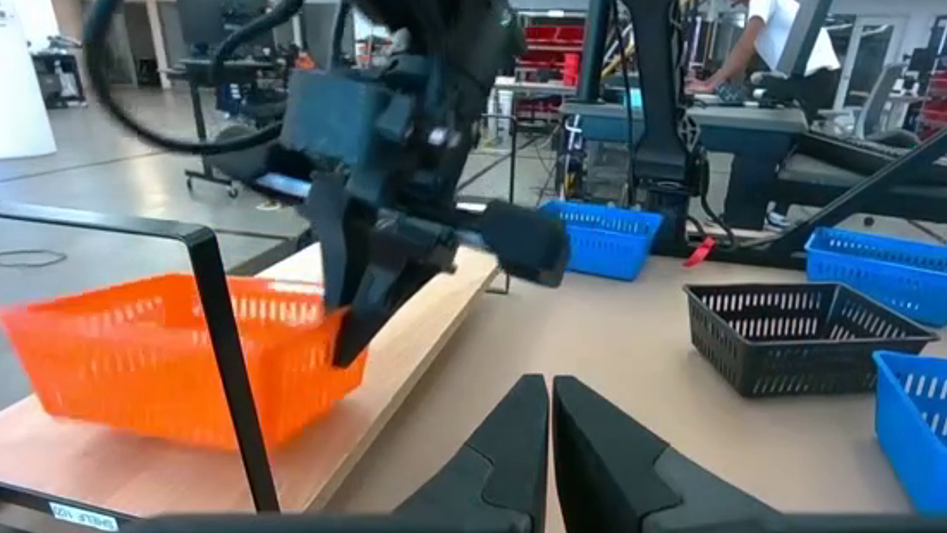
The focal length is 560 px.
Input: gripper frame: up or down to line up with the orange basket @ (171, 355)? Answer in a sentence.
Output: Go down.
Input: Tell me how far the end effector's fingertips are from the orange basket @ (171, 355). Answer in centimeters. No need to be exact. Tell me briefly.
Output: Around 19 centimeters to the orange basket @ (171, 355).
